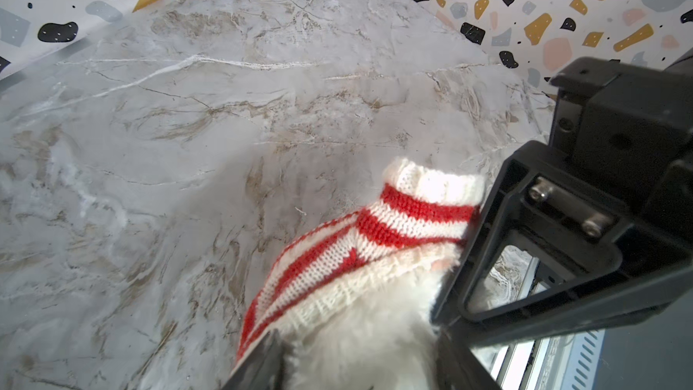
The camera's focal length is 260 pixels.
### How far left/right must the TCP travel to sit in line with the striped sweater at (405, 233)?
right 20 millimeters

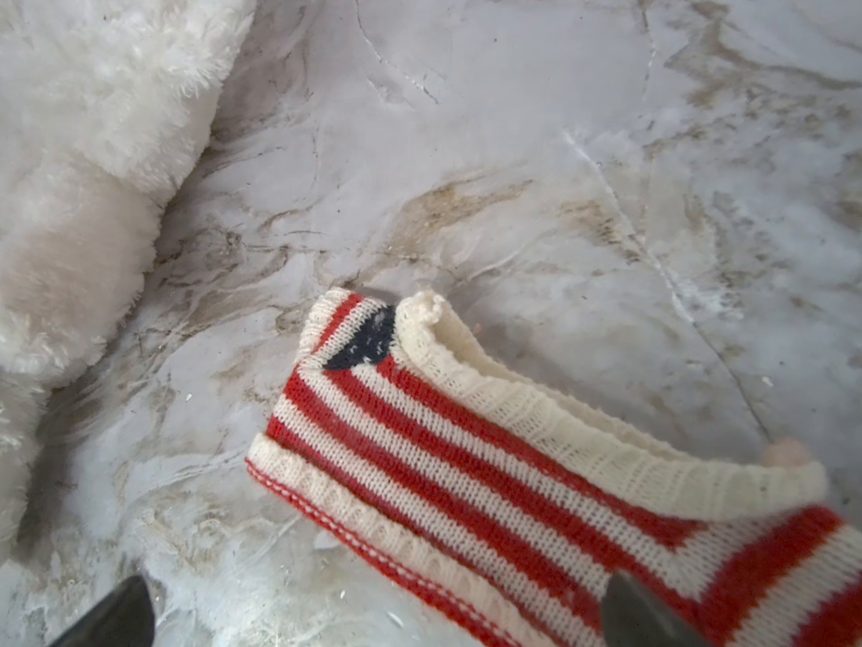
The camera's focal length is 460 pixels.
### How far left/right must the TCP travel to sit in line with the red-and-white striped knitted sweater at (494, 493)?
right 41 millimeters

